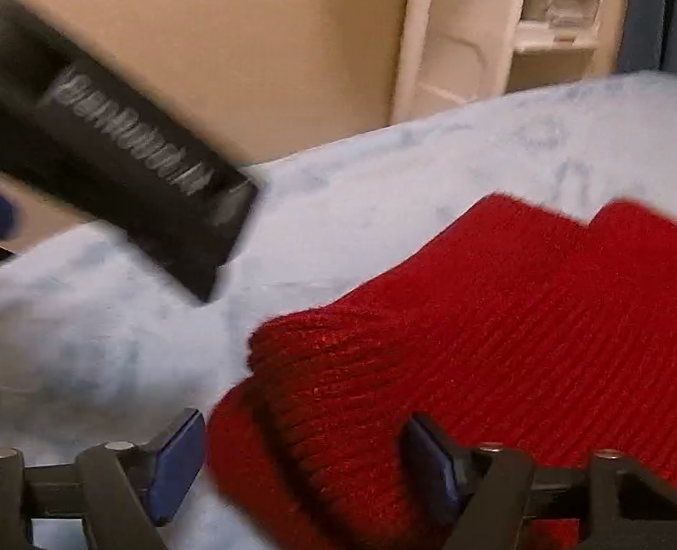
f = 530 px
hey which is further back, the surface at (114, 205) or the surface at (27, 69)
The surface at (114, 205)
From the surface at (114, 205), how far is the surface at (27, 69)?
Approximately 39 mm
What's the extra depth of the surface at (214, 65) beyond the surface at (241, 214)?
Approximately 699 mm
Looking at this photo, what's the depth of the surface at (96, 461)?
Approximately 84 mm
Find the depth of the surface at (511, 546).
Approximately 63 mm
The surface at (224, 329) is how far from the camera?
Approximately 274 mm
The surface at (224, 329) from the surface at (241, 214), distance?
Approximately 161 mm
